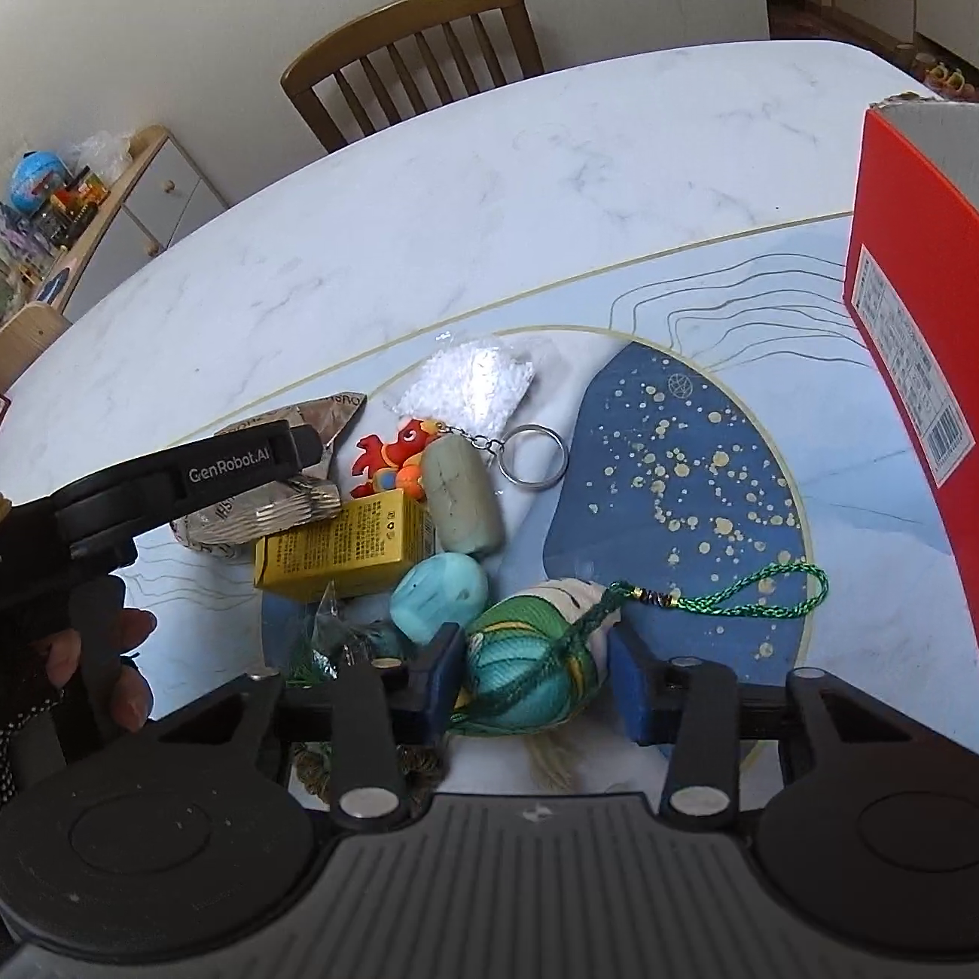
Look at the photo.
### Would a 5 centimetres slot accommodate the box at pixel (x=379, y=535) widthwise?
a. Yes
b. No
a

### how far away is the box at pixel (x=379, y=535) from the camera in this shot
a. 10.0 centimetres
b. 4.7 centimetres
c. 21.3 centimetres
d. 2.2 centimetres
c

